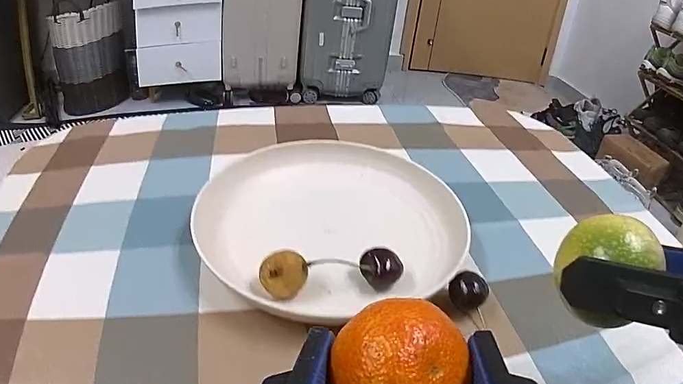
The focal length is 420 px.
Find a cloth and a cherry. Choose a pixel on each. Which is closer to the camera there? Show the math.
Cloth: pixel (69, 323), depth ≈ 23.1 cm
Cherry: pixel (381, 268), depth ≈ 30.0 cm
Compare the depths: 23.1 < 30.0
Closer: cloth
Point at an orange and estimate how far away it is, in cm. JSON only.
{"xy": [400, 371], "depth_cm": 10.0}
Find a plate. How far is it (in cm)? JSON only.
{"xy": [343, 172], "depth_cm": 41.6}
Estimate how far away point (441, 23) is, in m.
2.426
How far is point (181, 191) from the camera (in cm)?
37.1
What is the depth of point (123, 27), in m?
1.590
